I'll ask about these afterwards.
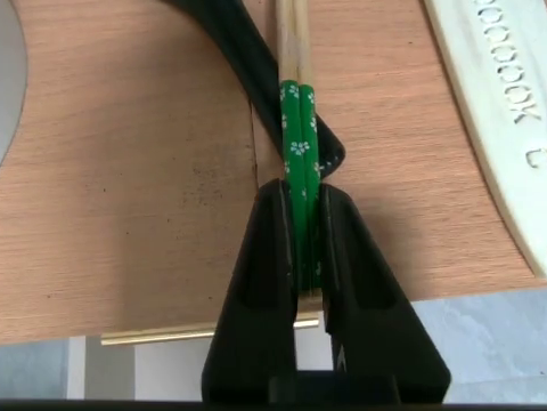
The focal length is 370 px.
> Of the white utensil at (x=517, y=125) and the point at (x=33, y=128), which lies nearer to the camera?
The white utensil at (x=517, y=125)
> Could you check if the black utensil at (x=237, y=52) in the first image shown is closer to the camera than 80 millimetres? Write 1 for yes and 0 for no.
0
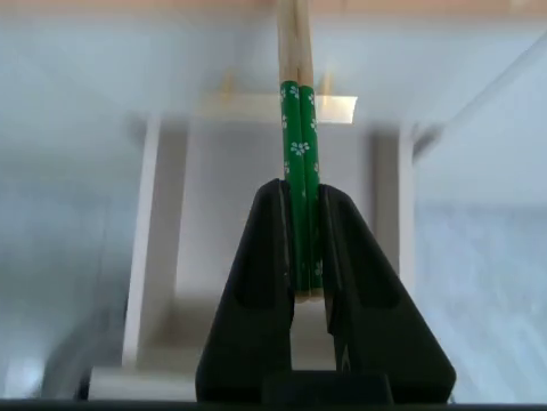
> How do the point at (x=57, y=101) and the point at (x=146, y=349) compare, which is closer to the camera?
The point at (x=57, y=101)
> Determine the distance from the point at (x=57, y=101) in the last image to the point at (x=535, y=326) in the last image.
Approximately 1129 millimetres
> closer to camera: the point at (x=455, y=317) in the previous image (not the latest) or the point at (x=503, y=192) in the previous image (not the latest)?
The point at (x=503, y=192) in the previous image (not the latest)
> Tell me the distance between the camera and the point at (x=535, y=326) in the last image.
Approximately 939 millimetres
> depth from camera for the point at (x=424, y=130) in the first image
Approximately 158 millimetres
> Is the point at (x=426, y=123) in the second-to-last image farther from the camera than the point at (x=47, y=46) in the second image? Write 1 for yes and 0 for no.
0
